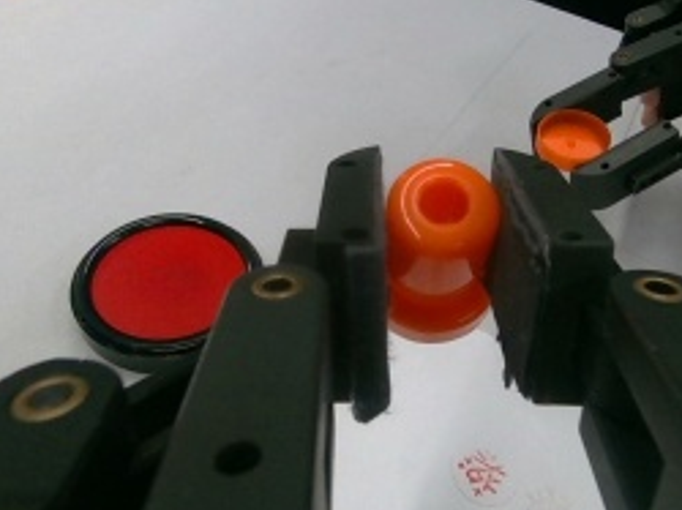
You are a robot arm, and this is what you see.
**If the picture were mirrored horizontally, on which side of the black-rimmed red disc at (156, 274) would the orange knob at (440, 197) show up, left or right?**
left

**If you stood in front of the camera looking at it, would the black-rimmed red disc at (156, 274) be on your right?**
yes

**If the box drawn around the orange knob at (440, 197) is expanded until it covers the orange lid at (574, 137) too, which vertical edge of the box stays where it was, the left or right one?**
left

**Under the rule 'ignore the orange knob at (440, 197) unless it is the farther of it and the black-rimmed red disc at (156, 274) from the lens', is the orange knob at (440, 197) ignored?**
yes

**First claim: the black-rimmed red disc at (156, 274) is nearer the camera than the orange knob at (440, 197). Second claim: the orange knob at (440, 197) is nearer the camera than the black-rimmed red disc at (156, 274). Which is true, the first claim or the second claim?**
the second claim

